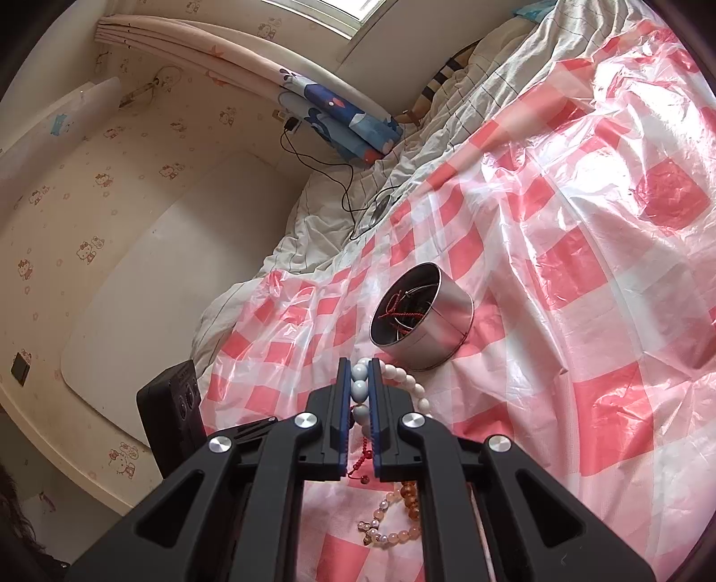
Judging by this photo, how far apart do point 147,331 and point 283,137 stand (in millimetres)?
953

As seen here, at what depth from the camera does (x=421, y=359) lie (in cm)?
24.1

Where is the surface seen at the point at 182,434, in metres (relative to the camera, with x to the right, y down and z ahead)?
(-0.109, 0.083, 0.128)

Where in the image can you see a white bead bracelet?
(360, 389)

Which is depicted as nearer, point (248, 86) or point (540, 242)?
point (540, 242)

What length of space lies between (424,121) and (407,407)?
37.08 inches

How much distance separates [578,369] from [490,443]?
10.7 cm

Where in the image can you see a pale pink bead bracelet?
(389,528)

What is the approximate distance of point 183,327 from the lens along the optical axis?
2.603 feet

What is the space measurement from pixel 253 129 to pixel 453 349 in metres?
1.386

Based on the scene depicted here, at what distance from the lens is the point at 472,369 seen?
193 mm

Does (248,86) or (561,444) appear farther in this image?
(248,86)

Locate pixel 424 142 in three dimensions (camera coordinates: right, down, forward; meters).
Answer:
(0.191, -0.464, 0.698)

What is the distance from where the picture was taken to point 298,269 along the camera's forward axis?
807 mm

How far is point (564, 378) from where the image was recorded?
11.1 centimetres

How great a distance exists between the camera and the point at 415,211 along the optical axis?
465 millimetres

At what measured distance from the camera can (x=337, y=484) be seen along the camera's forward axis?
0.235 metres

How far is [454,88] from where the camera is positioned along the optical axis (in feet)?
1.931

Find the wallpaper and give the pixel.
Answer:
[90,250]

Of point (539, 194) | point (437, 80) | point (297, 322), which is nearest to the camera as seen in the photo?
point (539, 194)
